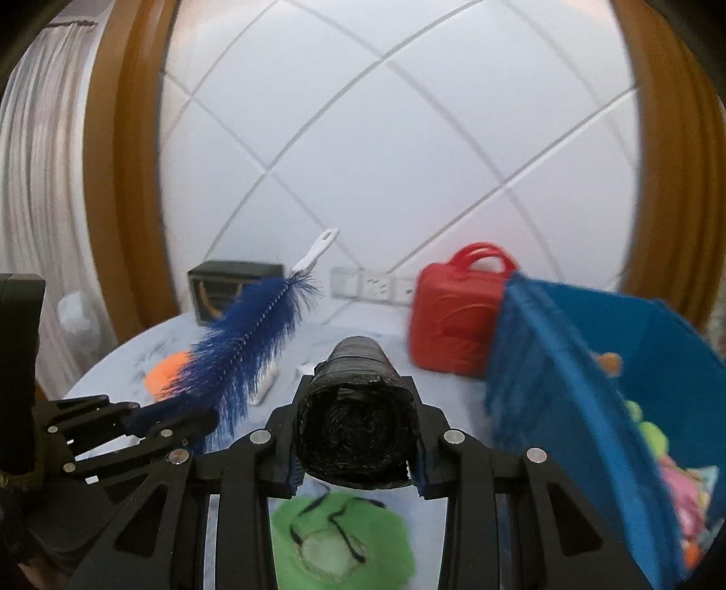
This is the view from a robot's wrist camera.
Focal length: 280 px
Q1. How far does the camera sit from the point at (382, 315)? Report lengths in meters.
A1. 0.755 m.

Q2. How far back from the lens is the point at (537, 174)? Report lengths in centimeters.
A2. 51.0 cm.

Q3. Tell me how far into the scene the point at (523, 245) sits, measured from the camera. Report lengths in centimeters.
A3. 59.5 cm.

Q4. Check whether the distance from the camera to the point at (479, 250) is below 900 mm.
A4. Yes.

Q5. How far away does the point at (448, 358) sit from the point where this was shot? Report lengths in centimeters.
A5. 59.0 cm.

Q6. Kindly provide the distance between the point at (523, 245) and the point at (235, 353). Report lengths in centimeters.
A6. 67.5 cm.

